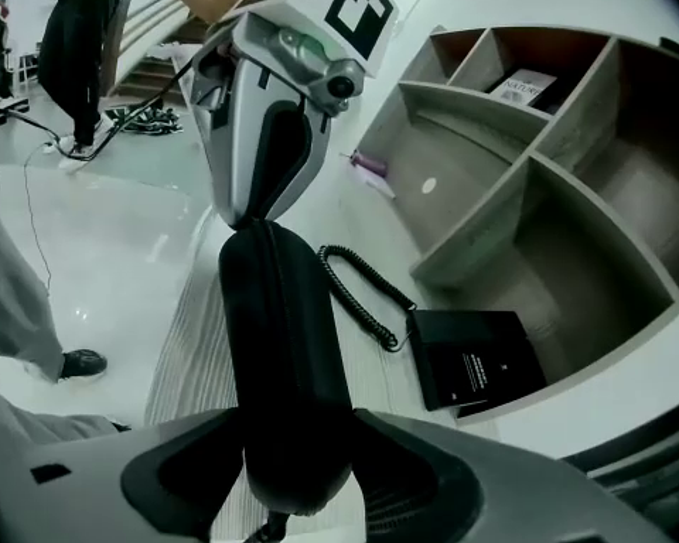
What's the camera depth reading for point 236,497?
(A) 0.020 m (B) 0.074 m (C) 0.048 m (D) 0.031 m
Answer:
B
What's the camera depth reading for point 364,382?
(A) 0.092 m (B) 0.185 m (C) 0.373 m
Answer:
B
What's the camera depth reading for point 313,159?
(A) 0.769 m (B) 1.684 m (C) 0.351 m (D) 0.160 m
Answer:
D
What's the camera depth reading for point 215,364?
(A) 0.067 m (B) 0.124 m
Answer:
B
